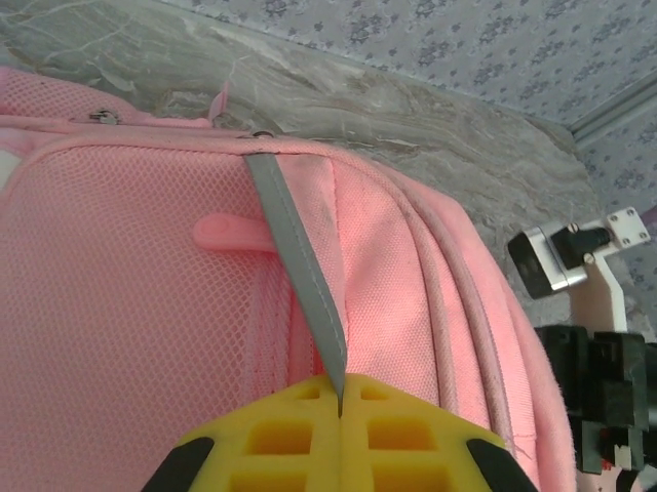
In camera coordinates, the spot at pixel (x=171, y=273) has a depth of 14.4 cm.
Between the grey strap seen at (x=305, y=282) and the spot at pixel (x=36, y=48), the one closer to the camera is the grey strap seen at (x=305, y=282).
The nearer to the camera, of the spot at pixel (x=148, y=29) and the spot at pixel (x=295, y=170), is the spot at pixel (x=295, y=170).
